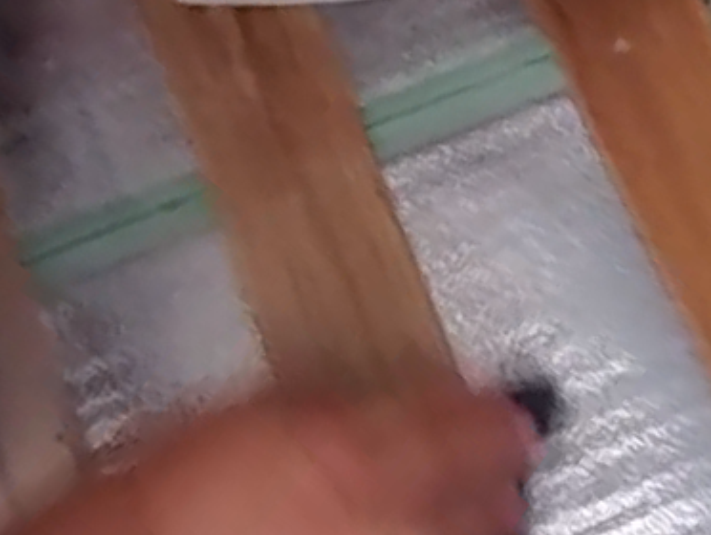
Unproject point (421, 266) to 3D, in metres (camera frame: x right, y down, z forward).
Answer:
(0.033, -0.001, 0.564)

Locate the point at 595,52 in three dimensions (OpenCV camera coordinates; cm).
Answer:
(12.6, -11.3, 57.8)

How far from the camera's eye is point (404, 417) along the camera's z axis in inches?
19.13

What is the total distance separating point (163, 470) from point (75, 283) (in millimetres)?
153

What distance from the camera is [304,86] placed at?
0.584 m

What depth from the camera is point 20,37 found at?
2.000ft

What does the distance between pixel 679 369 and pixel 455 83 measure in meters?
0.186

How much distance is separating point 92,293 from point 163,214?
5.2 cm

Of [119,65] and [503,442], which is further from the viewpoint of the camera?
[119,65]

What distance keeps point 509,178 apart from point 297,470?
192 mm

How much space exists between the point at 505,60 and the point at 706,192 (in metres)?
0.125

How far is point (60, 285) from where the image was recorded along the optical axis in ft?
1.908

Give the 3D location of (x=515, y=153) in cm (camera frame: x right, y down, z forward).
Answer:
(8.2, -5.8, 57.0)

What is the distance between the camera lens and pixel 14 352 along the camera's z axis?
1.862 ft

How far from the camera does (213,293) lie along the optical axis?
0.572 m

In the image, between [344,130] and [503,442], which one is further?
[344,130]

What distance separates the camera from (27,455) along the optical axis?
549 mm

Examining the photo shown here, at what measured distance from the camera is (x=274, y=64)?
58.6 centimetres

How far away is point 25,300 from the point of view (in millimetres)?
579

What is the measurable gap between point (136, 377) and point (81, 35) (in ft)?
0.611

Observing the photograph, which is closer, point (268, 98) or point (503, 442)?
point (503, 442)
